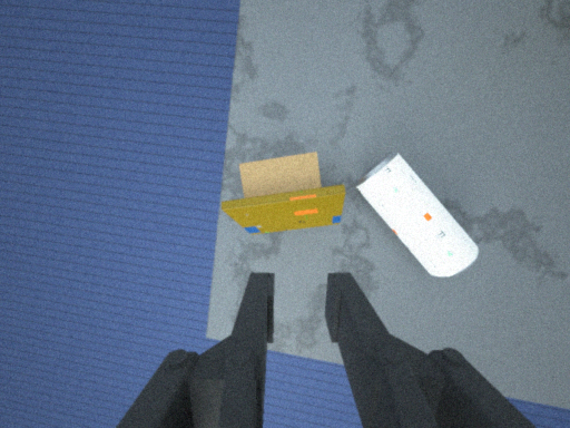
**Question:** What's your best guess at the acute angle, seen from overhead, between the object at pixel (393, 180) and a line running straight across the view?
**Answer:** about 49 degrees

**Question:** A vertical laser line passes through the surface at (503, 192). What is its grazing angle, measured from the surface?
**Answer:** about 90 degrees

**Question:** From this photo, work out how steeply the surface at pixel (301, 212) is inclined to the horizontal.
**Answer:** about 65 degrees

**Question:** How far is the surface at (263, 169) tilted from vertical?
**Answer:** about 90 degrees

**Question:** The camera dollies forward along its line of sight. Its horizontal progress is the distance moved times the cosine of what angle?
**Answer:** about 81 degrees

